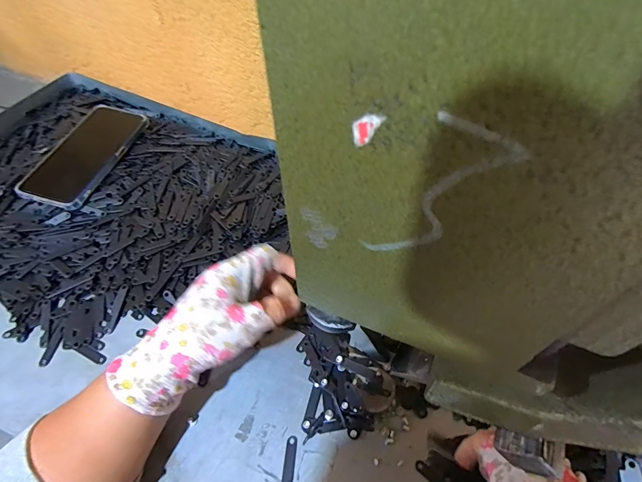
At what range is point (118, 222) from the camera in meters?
0.444

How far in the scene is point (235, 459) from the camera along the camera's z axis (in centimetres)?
31.2

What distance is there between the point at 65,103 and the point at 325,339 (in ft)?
1.721

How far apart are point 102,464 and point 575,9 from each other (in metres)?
0.337

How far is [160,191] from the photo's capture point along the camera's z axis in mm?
467

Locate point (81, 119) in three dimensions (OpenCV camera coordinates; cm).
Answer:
(-32.5, -16.6, 52.6)

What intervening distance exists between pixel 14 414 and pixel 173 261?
184mm

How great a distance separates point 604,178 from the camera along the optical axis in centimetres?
5.4

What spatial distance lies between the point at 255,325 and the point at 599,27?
0.272 metres

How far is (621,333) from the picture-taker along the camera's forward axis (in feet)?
0.264

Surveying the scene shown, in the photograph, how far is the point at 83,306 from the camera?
39.4cm

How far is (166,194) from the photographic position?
1.522 ft

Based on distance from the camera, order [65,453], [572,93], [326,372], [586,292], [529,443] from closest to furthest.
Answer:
[572,93] → [586,292] → [529,443] → [65,453] → [326,372]

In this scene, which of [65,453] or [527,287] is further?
[65,453]

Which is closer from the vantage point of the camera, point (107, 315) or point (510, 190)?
point (510, 190)

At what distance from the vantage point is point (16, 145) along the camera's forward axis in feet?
1.702

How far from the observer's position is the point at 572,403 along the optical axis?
12.0 centimetres

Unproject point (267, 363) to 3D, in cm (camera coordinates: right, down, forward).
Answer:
(-5.0, 12.0, 35.8)

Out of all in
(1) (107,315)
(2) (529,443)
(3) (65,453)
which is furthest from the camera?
(1) (107,315)

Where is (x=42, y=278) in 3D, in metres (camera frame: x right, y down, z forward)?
(-0.295, 0.040, 0.413)

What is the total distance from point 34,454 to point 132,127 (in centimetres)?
39.2

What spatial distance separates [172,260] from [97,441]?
0.191 meters
